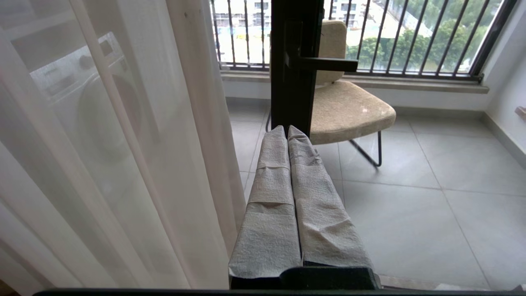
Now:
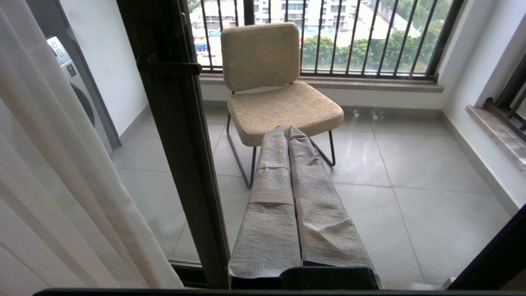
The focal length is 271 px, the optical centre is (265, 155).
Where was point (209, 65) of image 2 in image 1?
[246, 62]
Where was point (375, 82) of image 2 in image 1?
[417, 82]
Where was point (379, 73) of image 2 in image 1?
[421, 73]
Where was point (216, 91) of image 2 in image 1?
[253, 88]
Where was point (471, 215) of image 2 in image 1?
out of view
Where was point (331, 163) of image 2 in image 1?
[376, 164]
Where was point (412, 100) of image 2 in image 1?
[453, 101]
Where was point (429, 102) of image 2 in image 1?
[471, 104]
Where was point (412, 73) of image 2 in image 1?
[456, 73]
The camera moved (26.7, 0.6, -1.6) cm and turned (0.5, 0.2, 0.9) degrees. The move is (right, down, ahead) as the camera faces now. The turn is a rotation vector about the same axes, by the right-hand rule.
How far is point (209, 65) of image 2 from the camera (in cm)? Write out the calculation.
Same point in image 1: (246, 62)
Lens distortion: small
Without the rotation = (246, 62) rotated by (-0.5, -0.2, -0.9) degrees = (244, 65)
Parallax in x = 244 - 209 = 35 px
Pixels from centre = 244 - 265 = -21 px
Depth = (focal length * move right - pixels from centre * move ahead) / parallax = (271 * 26.7 - (-21) * (-1.6)) / 35 = (7235.7 - 33.6) / 35 = 7202.1 / 35 = 205.8 cm
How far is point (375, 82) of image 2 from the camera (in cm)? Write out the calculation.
Same point in image 1: (417, 82)
Lens distortion: small
Without the rotation = (417, 82) rotated by (-0.5, -0.2, -0.9) degrees = (414, 82)
Parallax in x = 414 - 375 = 39 px
Pixels from centre = 414 - 265 = 149 px
Depth = (focal length * move right - pixels from centre * move ahead) / parallax = (271 * 26.7 - 149 * (-1.6)) / 39 = (7235.7 - (-238.4)) / 39 = 7474.1 / 39 = 191.6 cm
